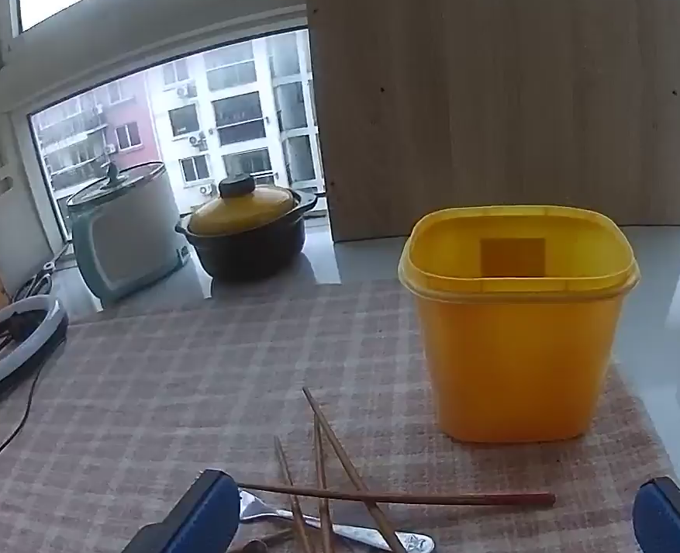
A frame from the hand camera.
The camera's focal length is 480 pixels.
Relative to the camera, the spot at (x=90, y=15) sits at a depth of 0.620 metres.
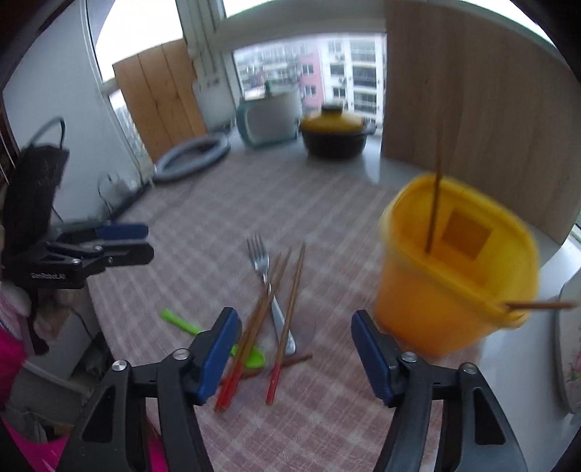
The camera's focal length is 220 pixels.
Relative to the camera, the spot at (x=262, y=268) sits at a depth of 0.309 metres.
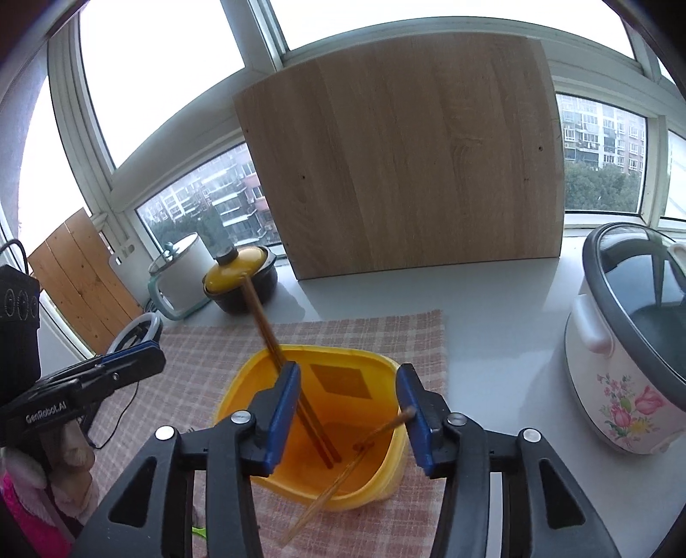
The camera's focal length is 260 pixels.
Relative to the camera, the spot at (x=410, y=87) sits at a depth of 0.291 metres.
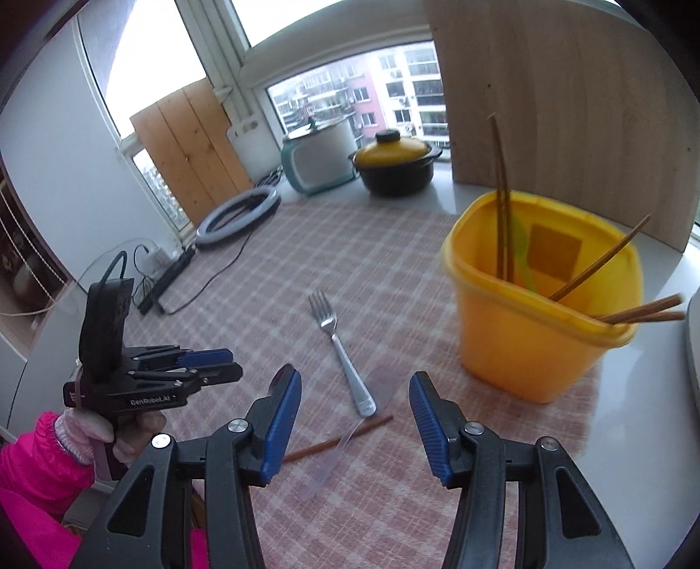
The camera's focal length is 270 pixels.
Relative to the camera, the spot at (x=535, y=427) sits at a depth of 0.182 metres.
